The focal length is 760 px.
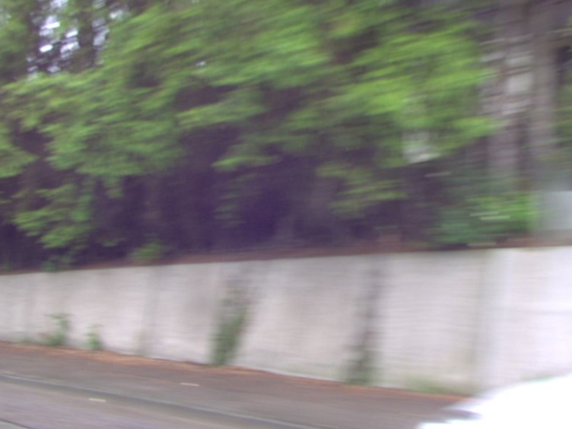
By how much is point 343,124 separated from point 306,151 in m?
1.73

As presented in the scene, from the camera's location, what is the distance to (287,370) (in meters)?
8.98

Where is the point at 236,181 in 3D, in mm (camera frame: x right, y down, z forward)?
(-617, -405, 9628)

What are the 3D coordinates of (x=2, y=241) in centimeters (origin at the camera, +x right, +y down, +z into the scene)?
(-502, 47, 1343)

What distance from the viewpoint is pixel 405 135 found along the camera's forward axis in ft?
22.3

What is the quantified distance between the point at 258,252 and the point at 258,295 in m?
0.63

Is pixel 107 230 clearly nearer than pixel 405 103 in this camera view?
No

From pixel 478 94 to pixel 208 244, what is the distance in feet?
17.0

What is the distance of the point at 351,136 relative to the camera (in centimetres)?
691

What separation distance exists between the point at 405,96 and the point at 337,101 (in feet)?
2.66

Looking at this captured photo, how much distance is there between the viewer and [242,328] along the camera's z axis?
377 inches

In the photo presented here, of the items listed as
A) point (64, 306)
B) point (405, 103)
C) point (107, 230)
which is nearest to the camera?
point (405, 103)

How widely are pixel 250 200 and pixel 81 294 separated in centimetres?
393

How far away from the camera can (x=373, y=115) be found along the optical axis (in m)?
6.86

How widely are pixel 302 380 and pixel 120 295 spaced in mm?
3787

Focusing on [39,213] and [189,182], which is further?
[39,213]

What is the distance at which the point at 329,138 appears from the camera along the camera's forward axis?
7336 millimetres

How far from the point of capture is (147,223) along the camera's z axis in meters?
11.1

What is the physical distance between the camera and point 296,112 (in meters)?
7.45

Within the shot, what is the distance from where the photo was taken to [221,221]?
10.2 meters

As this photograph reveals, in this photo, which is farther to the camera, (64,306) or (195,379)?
(64,306)

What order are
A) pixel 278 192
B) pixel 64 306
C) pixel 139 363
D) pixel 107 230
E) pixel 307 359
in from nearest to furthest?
1. pixel 307 359
2. pixel 278 192
3. pixel 139 363
4. pixel 107 230
5. pixel 64 306

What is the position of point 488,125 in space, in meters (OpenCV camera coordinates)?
(1.77, -0.75, 6.70)
